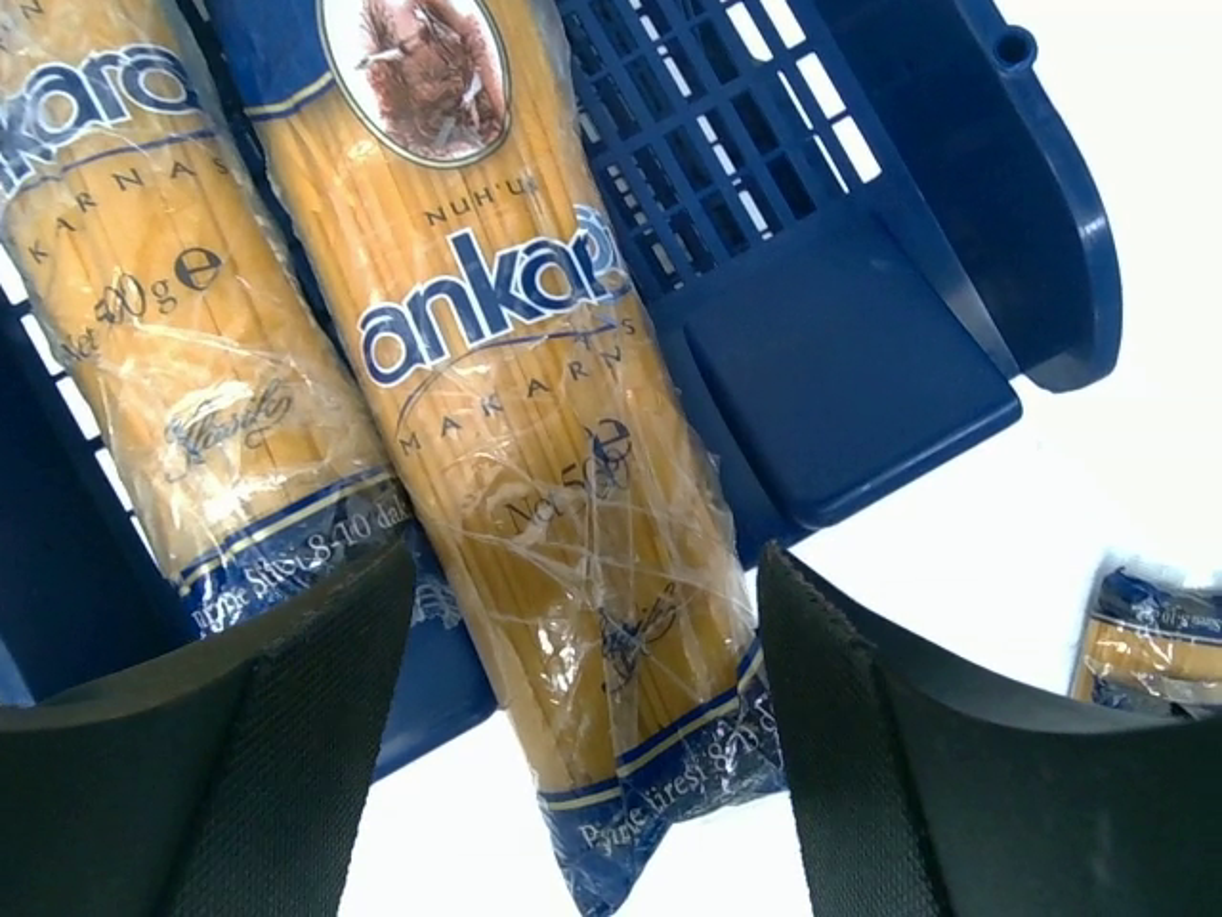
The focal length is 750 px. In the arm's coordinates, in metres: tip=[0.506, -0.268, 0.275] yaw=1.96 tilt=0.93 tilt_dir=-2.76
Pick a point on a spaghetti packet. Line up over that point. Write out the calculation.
Spaghetti packet: pixel (518, 423)
Where the gripper would land: (581, 547)
Gap right in the image ≈ -0.013 m
Gap up in the image ≈ 0.026 m
Image right, in the arm's axes = (cos(yaw), sin(yaw)) = (cos(1.96), sin(1.96)) = (-0.379, 0.925)
Image up, in the arm's axes = (-sin(yaw), cos(yaw)) = (-0.925, -0.379)
Move = gap right × image right + gap up × image up = -0.013 × (-0.379, 0.925) + 0.026 × (-0.925, -0.379) = (-0.019, -0.022) m
Target = tip + move = (0.506, -0.268) + (-0.019, -0.022) = (0.487, -0.290) m
Length of the move = √((-0.019)² + (-0.022)²) = 0.029 m
Lined up before the move (within 0.02 m)? 0.029 ≥ 0.02, so no
